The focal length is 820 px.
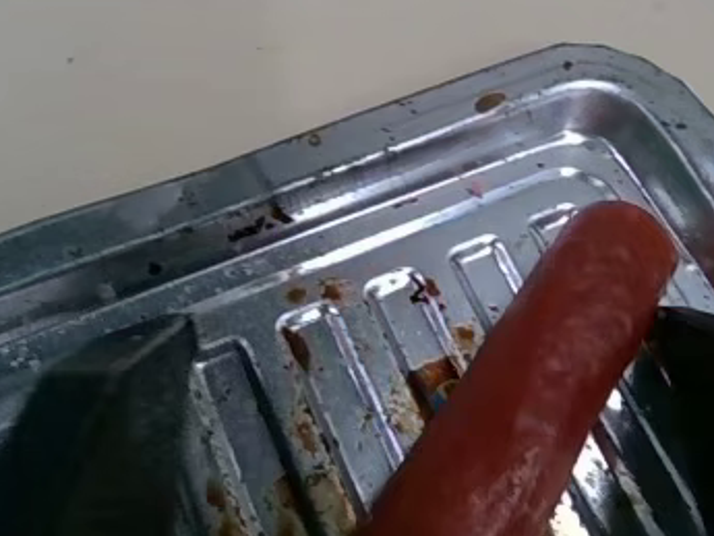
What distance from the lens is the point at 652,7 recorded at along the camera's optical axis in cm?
15.5

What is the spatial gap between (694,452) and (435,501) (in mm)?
29

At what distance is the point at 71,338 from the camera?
0.372 ft

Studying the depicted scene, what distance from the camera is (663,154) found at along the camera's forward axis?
12.4cm

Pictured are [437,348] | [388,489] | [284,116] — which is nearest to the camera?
[388,489]

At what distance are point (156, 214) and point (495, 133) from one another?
2.08 inches

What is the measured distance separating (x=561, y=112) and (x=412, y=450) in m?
0.066

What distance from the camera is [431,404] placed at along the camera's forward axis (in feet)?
0.362

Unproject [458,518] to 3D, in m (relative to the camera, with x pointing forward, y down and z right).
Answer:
(0.081, 0.025, 0.010)

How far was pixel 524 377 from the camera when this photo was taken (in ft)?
0.293

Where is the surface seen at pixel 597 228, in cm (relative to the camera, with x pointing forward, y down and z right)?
(10.0, -0.5, 3.0)

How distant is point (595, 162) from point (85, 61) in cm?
9.1

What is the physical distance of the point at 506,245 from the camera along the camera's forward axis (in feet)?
0.400

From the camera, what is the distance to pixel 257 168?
0.121 metres

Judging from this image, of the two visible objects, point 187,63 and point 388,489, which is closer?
point 388,489

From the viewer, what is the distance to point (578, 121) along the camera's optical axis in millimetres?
131

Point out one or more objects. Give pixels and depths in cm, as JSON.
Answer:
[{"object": "glossy reddish-brown sausage", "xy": [468, 499], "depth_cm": 8.2}]

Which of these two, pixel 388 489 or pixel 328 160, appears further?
pixel 328 160
